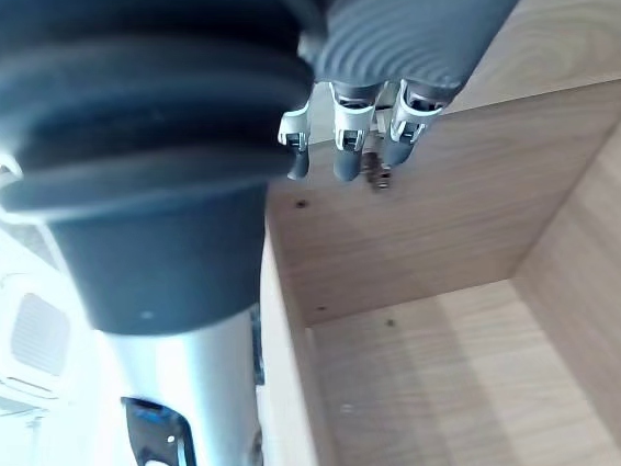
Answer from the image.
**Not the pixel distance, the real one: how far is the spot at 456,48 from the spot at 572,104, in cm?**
30.3

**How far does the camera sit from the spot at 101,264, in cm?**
5.7

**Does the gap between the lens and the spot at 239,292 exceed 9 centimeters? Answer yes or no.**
No

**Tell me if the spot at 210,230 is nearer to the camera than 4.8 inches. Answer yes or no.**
Yes

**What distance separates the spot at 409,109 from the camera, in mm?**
142

